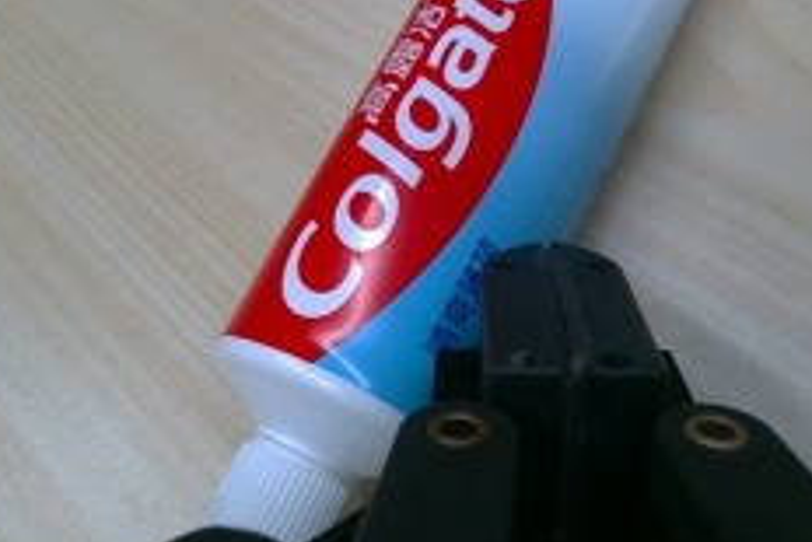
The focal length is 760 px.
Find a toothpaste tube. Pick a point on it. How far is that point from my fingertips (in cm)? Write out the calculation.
Where the fingertips would meet: pixel (528, 292), depth ≈ 11.2 cm
Toothpaste tube: pixel (467, 162), depth ≈ 11.6 cm
Forward = object depth - fingertip depth = 11.6 - 11.2 = 0.4 cm
Right of the fingertips ≈ -0.9 cm
Down from the fingertips ≈ -1.9 cm
Total distance = √(forward² + right² + down²) = √(0.4² + (-0.9)² + (-1.9)²) = 2.1 cm
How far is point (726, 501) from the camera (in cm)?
6.0
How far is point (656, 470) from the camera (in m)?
0.07
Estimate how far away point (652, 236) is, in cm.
13.6
